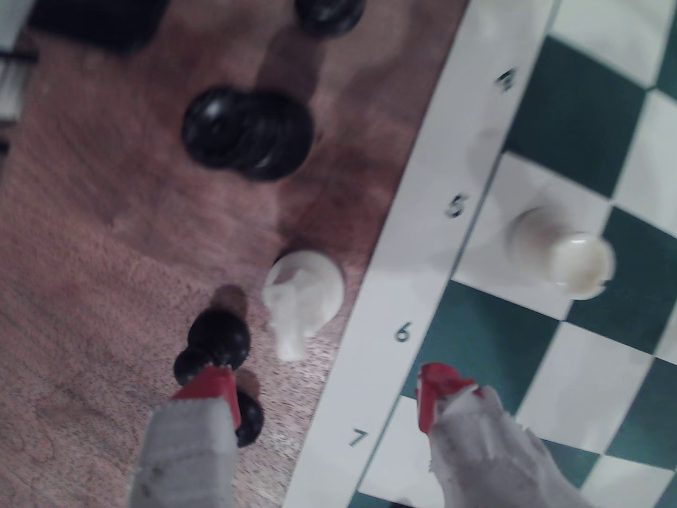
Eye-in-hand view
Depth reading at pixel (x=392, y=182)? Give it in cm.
From the lens, pixel (x=392, y=182) is about 15 cm away.

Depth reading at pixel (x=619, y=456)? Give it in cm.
From the lens, pixel (x=619, y=456) is about 16 cm away.

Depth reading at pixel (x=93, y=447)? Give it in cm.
From the lens, pixel (x=93, y=447) is about 18 cm away.

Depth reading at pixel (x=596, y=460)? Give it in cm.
From the lens, pixel (x=596, y=460) is about 17 cm away.

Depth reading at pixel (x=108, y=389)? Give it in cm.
From the lens, pixel (x=108, y=389) is about 18 cm away.

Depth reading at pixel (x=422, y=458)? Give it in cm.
From the lens, pixel (x=422, y=458) is about 17 cm away.

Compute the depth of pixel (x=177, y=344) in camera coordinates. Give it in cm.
The estimated depth of pixel (x=177, y=344) from the camera is 17 cm.

